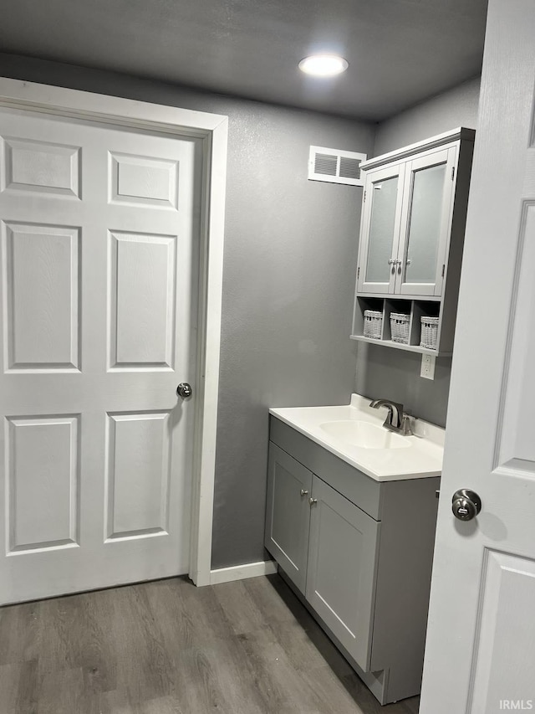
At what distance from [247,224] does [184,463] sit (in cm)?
118

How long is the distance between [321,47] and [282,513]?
1.96 m

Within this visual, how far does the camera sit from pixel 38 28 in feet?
6.22

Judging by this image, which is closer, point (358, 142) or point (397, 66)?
point (397, 66)

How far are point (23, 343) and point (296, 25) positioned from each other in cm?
162

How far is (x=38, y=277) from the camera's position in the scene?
7.63ft

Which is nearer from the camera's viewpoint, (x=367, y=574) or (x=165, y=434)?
(x=367, y=574)

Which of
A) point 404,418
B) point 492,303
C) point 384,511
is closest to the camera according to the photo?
point 492,303

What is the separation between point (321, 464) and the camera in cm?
224

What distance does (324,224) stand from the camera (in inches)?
107

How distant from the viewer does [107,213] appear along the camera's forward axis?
2398mm

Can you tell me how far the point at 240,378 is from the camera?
2.65 m

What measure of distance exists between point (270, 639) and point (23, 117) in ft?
7.78

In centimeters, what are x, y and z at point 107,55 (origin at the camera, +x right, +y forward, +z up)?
(-61, 211, 115)

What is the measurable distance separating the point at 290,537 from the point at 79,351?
1.27 meters

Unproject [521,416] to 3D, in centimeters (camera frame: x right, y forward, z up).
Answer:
(58, 126, -14)

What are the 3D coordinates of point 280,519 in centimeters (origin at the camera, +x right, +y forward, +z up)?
(6, 264, -78)

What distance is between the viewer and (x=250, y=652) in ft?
7.28

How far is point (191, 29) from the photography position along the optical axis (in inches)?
73.2

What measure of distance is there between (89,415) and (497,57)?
6.72ft

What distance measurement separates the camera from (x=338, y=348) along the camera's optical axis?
9.30 ft

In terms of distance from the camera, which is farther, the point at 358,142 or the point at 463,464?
the point at 358,142

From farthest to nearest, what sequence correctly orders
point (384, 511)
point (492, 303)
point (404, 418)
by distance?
point (404, 418)
point (384, 511)
point (492, 303)
